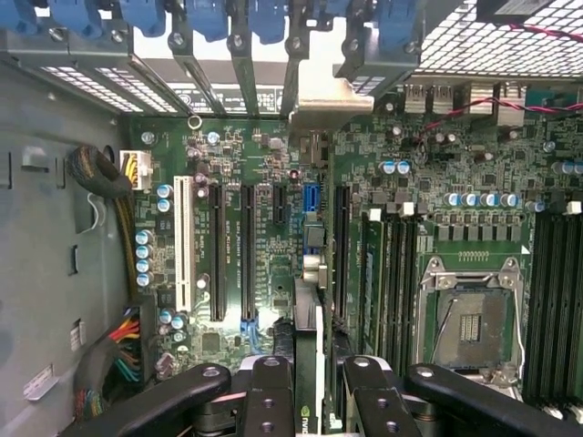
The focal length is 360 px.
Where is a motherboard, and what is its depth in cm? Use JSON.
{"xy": [438, 207], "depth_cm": 24.4}
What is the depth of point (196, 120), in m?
0.230
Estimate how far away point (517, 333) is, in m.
0.251
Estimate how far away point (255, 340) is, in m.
0.240
